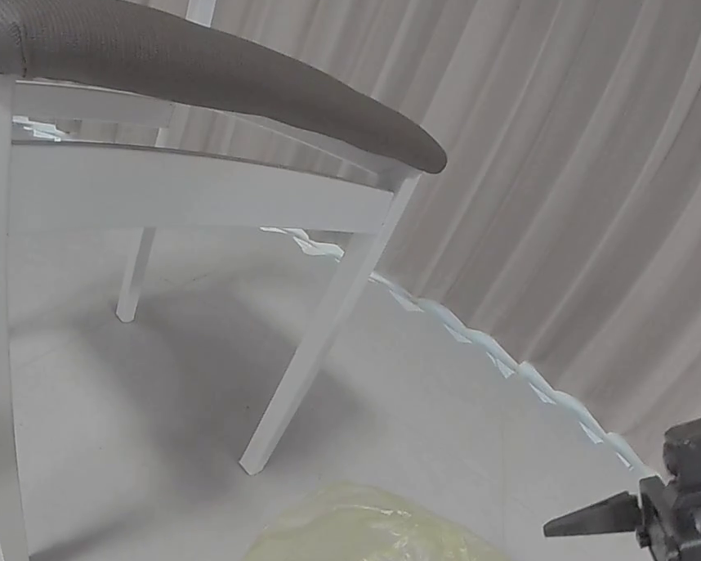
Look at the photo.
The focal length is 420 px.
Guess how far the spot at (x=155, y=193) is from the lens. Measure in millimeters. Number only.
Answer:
201
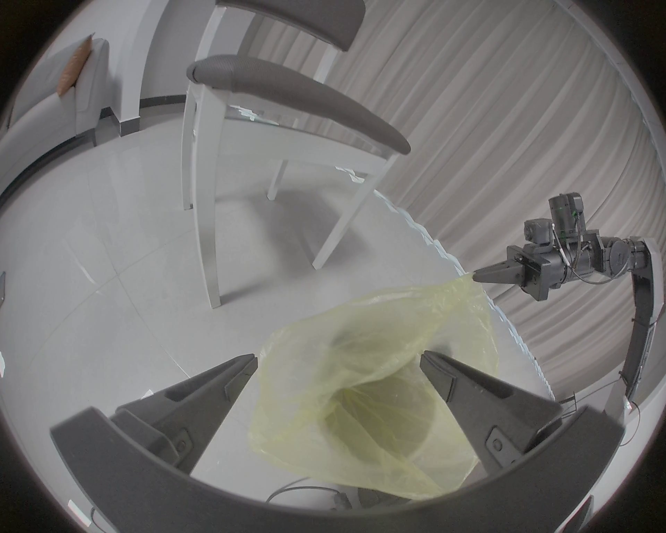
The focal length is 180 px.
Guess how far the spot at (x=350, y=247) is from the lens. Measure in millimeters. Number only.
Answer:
757
